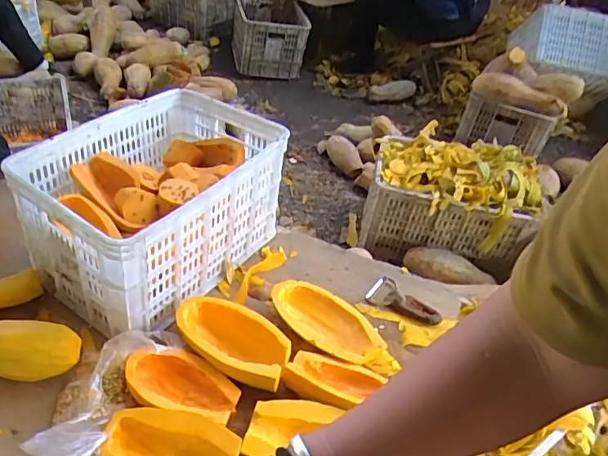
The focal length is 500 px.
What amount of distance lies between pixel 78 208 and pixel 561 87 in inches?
80.42

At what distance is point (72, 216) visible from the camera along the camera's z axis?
33.41 inches

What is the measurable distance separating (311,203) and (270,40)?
1.117 meters

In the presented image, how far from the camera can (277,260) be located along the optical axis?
1.292 metres

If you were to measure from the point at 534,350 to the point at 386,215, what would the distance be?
143.1 cm

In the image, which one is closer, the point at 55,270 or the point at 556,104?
the point at 55,270

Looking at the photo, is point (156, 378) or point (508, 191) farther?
point (508, 191)

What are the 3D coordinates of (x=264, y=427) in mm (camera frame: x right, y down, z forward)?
(-71, 350, 861)

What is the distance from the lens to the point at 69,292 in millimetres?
1055

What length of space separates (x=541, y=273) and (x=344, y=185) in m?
1.967

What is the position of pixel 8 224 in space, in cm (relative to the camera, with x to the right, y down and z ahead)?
(-73.6, -1.0, 116.1)

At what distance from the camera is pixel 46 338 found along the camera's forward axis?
0.876 meters

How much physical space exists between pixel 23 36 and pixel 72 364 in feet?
6.667

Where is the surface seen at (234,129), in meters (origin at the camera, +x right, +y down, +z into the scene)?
(-0.183, -0.253, 1.278)

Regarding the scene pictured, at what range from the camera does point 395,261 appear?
1927 millimetres

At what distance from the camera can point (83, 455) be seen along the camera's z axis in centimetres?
73.1

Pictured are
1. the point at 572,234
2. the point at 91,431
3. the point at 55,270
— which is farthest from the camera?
the point at 55,270

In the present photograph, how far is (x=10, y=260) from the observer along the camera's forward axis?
118.6cm

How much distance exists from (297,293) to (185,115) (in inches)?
22.70

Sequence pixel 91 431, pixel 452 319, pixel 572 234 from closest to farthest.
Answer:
pixel 572 234 < pixel 91 431 < pixel 452 319

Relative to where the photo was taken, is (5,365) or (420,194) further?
(420,194)

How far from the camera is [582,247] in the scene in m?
0.299

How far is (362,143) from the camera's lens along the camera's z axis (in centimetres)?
232.6
